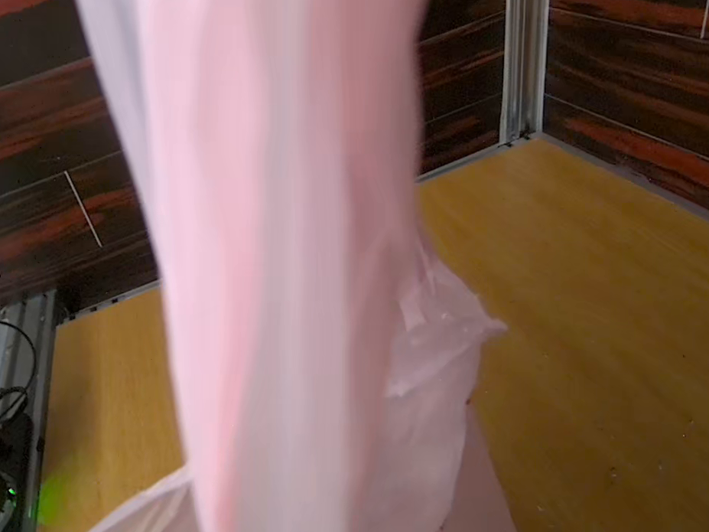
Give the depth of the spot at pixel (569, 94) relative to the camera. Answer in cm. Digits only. 75.7
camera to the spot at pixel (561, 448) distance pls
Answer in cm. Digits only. 42.6
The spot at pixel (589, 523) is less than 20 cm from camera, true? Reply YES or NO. NO
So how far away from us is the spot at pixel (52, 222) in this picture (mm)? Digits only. 609
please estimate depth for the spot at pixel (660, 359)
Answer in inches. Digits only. 18.8
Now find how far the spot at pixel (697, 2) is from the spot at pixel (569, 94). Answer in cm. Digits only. 20.6
